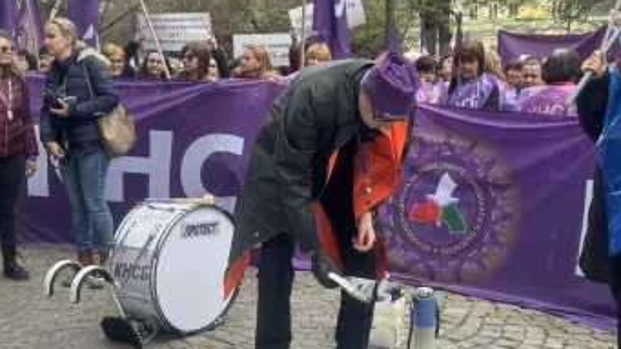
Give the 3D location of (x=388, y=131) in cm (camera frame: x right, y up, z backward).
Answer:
(36, 20, -365)

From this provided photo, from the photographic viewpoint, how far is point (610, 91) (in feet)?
11.4

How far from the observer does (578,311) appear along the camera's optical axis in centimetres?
553

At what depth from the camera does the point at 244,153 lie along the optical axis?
675 cm

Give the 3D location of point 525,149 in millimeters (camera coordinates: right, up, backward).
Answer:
(1545, 178, -5714)

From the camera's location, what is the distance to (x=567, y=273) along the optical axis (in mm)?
5605

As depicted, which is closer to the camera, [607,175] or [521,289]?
[607,175]

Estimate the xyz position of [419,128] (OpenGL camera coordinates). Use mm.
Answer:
(847, 361, -6149)

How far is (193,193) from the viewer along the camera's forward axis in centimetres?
692

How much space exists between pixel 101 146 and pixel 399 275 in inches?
100

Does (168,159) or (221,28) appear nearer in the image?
(168,159)

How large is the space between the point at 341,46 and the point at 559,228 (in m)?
2.43

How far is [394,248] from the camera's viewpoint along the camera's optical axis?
6.37 m

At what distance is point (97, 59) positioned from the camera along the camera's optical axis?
5912 millimetres

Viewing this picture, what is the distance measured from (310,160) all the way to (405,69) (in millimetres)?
585

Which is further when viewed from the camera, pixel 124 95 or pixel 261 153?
pixel 124 95

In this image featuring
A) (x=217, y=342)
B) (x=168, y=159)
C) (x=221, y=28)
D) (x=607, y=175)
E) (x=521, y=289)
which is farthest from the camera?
(x=221, y=28)

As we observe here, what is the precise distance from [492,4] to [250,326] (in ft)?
76.5

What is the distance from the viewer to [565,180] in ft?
18.2

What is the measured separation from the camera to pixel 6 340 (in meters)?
4.90

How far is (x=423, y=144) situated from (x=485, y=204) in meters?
0.67

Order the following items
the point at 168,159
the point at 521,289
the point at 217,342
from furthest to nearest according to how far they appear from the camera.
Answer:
the point at 168,159 → the point at 521,289 → the point at 217,342

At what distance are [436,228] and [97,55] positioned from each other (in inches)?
115
